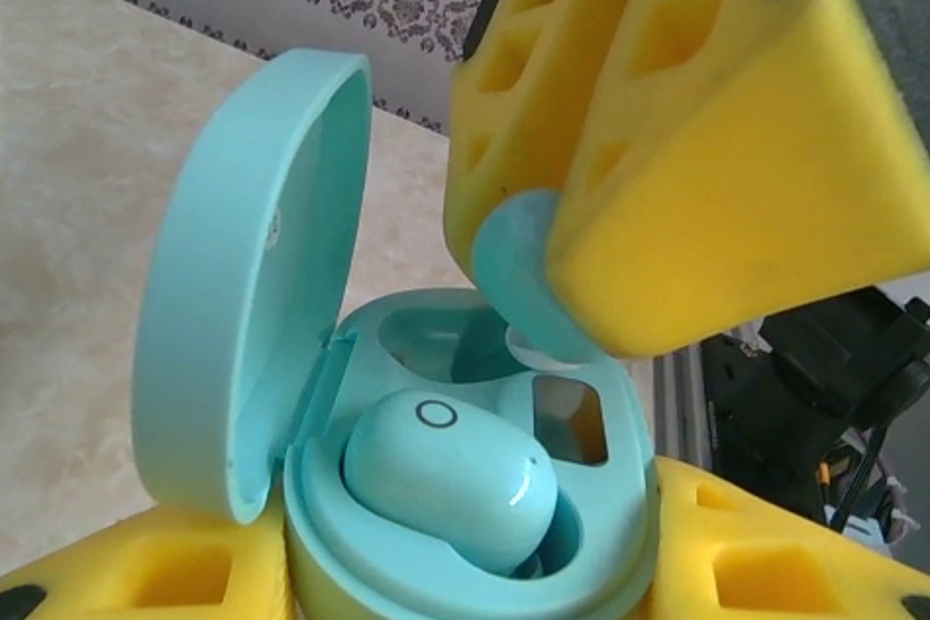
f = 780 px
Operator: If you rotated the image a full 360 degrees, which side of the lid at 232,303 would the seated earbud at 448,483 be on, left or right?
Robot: right
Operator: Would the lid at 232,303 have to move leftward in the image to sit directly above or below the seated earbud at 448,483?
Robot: no
